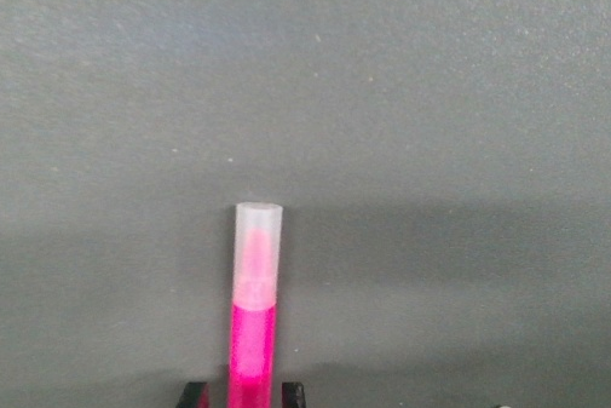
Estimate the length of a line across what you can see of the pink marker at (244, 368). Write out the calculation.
Actual size ~ 1.5 cm
Opposite edges: (229, 368), (271, 370)
Size in the image = sqrt((271 - 229)**2 + (370 - 368)**2) = 42 px
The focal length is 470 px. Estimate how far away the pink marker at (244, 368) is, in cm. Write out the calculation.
Distance from the camera = focal length * actual size / size in the image = 470 * 1.5 / 42 = 16.8 cm
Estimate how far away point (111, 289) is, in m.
0.171
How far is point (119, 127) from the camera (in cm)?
15.7
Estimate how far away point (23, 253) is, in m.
0.166
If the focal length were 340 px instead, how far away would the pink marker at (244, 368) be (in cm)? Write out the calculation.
Distance from the camera = focal length * actual size / size in the image = 340 * 1.5 / 42 = 12.1 cm
